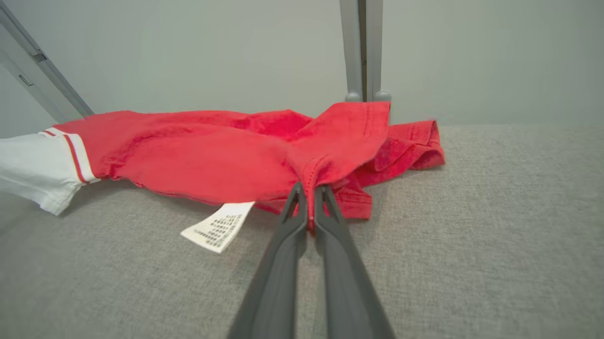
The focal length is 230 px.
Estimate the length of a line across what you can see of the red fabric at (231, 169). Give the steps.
Actual size ≈ 35.1 cm
Endpoints: (95, 175), (444, 162)
Size in the image = √((444 − 95)² + (175 − 162)²) = 349 px
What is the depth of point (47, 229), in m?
0.227
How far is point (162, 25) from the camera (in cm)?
56.3
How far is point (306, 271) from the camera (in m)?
0.148
